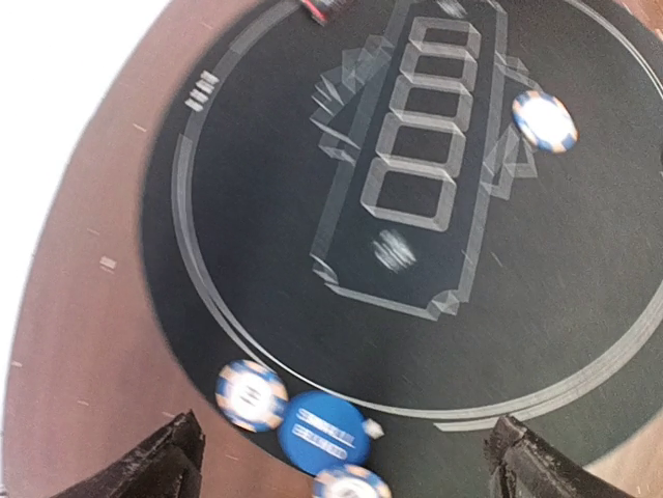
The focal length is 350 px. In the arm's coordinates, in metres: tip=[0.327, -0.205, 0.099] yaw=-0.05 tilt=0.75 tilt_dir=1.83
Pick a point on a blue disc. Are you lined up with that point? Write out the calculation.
Blue disc: pixel (323, 436)
Where the gripper would land if lowered vertically: (389, 404)
Error right in the picture ~ -0.036 m
Error up in the picture ~ -0.020 m
Picture right, in the arm's axes = (cos(yaw), sin(yaw)) = (cos(-0.05), sin(-0.05)) = (0.999, -0.050)
Picture up, in the arm's axes = (-sin(yaw), cos(yaw)) = (0.050, 0.999)
Move = error right * picture right + error up * picture up = -0.036 * (0.999, -0.050) + (-0.020) * (0.050, 0.999) = (-0.037, -0.018) m
Goal = tip + move = (0.327, -0.205) + (-0.037, -0.018) = (0.290, -0.223) m
Length of the move = sqrt((-0.037)**2 + (-0.018)**2) = 0.041 m
Lined up (within 0.02 m)? 0.041 >= 0.02, so no
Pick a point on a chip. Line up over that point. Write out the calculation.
Chip: pixel (252, 396)
Where the gripper would land if lowered vertically: (389, 404)
Error right in the picture ~ -0.078 m
Error up in the picture ~ 0.000 m
Picture right, in the arm's axes = (cos(yaw), sin(yaw)) = (cos(-0.05), sin(-0.05)) = (0.999, -0.050)
Picture up, in the arm's axes = (-sin(yaw), cos(yaw)) = (0.050, 0.999)
Move = error right * picture right + error up * picture up = -0.078 * (0.999, -0.050) + 0.000 * (0.050, 0.999) = (-0.078, 0.004) m
Goal = tip + move = (0.327, -0.205) + (-0.078, 0.004) = (0.249, -0.201) m
Length of the move = sqrt((-0.078)**2 + 0.004**2) = 0.078 m
Lined up to begin with (within 0.02 m)? 0.078 >= 0.02, so no
